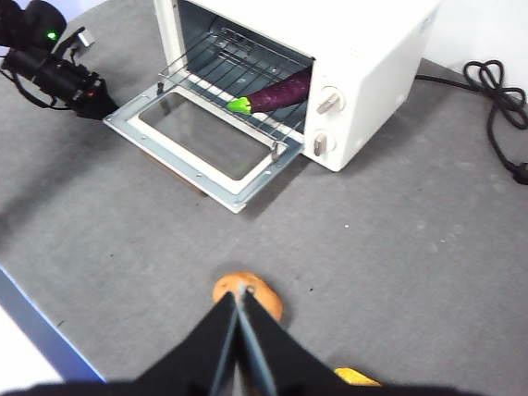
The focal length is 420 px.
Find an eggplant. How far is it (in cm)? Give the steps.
Pixel: (279, 93)
Opposite edges: (268, 86), (278, 108)
Size in pixels = sqrt((278 - 268)^2 + (108 - 86)^2) = 24 px
Real size: about 3.5 cm
Distance from the camera = focal length * real size / size in pixels = 420 * 3.5 / 24 = 61.2 cm
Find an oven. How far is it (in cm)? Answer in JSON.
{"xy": [379, 46], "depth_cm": 50.1}
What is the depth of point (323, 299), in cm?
55.0
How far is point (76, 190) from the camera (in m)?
0.656
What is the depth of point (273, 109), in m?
0.612
